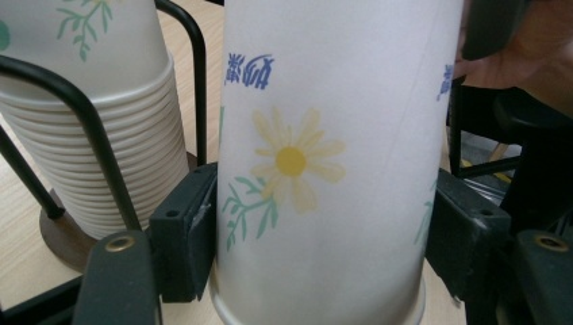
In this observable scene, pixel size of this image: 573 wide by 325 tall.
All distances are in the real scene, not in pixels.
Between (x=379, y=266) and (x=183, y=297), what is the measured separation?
4.6 cm

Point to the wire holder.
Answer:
(81,107)

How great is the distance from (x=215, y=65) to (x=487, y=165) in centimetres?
114.2

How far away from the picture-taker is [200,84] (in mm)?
161

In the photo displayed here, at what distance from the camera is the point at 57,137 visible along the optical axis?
11.6cm

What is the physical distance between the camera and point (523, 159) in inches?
14.68

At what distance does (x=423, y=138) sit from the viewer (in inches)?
2.32

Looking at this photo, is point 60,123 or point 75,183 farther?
point 75,183

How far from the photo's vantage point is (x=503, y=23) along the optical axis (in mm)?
72

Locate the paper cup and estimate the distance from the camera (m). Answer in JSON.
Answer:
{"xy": [318, 156], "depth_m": 0.057}

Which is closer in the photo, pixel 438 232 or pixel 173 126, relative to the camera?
pixel 438 232

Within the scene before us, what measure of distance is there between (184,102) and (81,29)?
21.4cm

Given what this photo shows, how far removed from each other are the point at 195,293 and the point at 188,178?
31mm

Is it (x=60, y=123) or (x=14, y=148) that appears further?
(x=14, y=148)

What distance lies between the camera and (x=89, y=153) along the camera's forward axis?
0.12m

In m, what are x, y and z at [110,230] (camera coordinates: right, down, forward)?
(-0.100, 0.039, 0.165)

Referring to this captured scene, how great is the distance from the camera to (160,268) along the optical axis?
67 mm

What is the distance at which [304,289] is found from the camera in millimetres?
64

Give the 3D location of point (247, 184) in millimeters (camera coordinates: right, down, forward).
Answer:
(-8, 5, 63)
